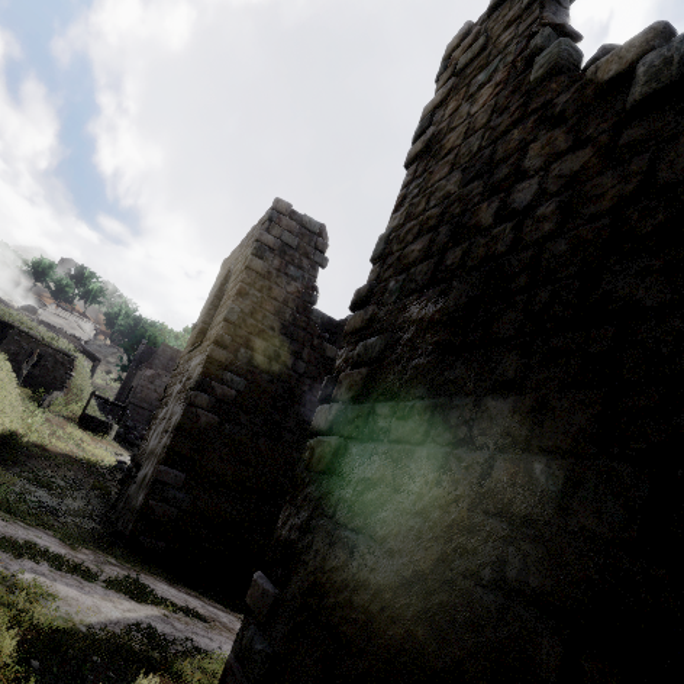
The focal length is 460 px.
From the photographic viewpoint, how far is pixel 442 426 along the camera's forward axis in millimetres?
3655

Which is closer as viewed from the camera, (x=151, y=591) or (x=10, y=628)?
(x=10, y=628)

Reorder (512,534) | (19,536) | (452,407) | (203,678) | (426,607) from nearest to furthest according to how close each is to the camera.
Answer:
1. (512,534)
2. (426,607)
3. (452,407)
4. (203,678)
5. (19,536)

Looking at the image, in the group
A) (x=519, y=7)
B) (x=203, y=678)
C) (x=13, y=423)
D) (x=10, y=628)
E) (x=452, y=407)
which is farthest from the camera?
(x=13, y=423)

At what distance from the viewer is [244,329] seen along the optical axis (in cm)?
1278

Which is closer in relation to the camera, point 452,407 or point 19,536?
point 452,407

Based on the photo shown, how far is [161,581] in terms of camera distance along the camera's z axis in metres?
8.71

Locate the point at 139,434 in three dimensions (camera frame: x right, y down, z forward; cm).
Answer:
(-1261, 576, 2743)

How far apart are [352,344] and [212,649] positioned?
502 cm

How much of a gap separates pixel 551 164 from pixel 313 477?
3684 mm

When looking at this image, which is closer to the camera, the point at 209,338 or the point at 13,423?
the point at 209,338

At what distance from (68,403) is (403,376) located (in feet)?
87.4

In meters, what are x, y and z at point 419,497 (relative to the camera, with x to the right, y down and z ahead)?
(0.57, 1.17, 3.46)

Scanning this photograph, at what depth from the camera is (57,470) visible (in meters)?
15.2

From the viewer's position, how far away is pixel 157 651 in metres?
5.69

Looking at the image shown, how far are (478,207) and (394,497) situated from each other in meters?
2.90

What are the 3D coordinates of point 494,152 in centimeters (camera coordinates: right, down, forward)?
(152, -189, 504)

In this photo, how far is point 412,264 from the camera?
5.46m

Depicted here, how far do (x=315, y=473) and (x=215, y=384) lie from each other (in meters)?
7.68

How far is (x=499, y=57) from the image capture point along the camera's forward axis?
609cm

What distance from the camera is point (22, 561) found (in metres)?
6.00

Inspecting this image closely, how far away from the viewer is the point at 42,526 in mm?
8434

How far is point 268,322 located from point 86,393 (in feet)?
67.4
